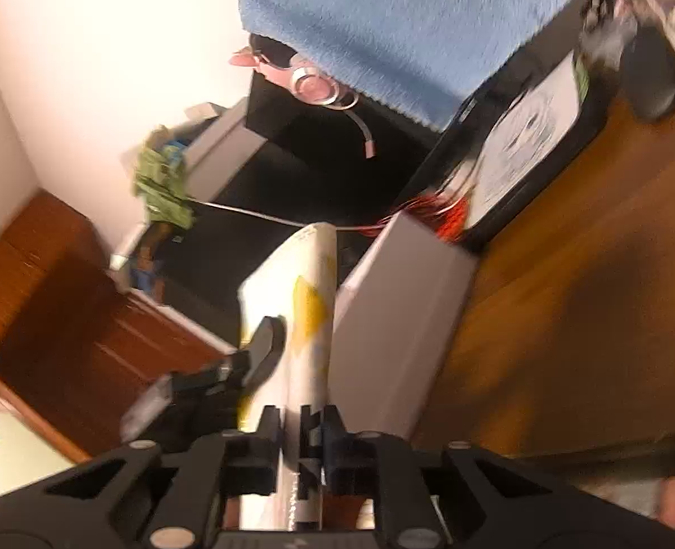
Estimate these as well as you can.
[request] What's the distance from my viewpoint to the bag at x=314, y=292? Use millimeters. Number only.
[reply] 154
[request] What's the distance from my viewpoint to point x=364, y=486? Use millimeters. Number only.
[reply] 86
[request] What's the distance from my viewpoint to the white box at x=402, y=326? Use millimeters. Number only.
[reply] 425
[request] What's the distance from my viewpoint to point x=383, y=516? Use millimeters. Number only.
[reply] 59
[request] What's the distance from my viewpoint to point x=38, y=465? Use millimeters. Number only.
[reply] 1583
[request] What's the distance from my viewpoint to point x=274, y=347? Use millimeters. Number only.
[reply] 183
